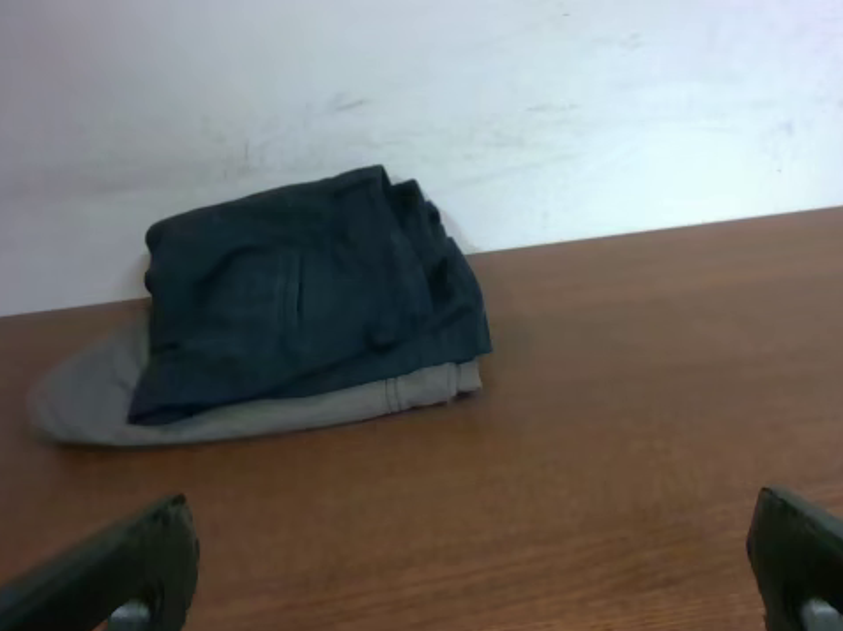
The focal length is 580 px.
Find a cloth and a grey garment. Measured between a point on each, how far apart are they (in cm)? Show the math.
Cloth: pixel (311, 283), depth ≈ 44.6 cm
Grey garment: pixel (80, 396), depth ≈ 38.7 cm
Gap across the image ≈ 16.3 cm
Depth gap = 44.6 - 38.7 = 5.9 cm
Distance = √(gap across the image² + depth gap²) = √(16.3² + 5.9²) = 17.3 cm
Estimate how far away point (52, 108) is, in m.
0.520
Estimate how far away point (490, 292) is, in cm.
55.2
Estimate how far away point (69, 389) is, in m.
0.387
